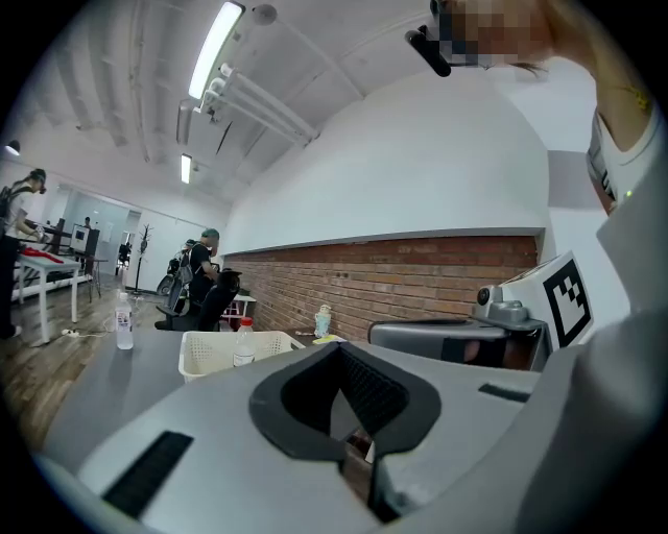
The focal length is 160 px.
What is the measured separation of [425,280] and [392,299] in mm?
210

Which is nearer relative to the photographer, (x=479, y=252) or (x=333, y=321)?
(x=479, y=252)

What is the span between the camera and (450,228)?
2.002ft

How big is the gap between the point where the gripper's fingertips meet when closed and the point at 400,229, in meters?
0.78

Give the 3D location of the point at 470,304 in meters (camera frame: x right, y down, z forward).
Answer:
(0.631, 0.182, 0.597)

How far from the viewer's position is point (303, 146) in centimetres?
173.2

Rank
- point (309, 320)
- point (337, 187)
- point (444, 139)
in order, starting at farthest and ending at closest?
point (309, 320)
point (337, 187)
point (444, 139)

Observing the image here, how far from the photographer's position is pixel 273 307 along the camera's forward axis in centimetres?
165.2

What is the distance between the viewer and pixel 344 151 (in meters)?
1.20

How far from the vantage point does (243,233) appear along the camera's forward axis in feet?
8.52

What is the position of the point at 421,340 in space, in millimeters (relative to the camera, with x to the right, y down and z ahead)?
(65, 57, 104)

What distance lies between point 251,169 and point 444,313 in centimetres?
380.3

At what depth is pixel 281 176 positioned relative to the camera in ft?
6.52

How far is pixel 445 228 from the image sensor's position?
24.57 inches

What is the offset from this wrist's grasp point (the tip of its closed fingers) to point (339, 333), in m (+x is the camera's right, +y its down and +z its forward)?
(0.022, 0.418, 0.930)

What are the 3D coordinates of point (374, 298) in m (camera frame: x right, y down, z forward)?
(0.235, 0.204, 0.932)

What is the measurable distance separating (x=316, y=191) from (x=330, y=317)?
3.496ft

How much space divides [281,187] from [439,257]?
1.97 m

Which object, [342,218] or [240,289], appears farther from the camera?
[240,289]

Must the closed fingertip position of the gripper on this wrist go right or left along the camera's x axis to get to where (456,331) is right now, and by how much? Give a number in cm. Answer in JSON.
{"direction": "right", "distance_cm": 8.0}

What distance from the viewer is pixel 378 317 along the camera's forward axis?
89.1 centimetres

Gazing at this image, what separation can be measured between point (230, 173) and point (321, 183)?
3.07m

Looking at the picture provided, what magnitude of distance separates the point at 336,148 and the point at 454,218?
48.83 inches

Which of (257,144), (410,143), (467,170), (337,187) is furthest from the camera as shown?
(257,144)

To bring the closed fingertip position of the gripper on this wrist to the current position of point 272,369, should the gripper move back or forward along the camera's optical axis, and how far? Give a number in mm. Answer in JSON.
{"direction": "back", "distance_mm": 40}

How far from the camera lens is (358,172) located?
104.2cm

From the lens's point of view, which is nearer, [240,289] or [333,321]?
[333,321]
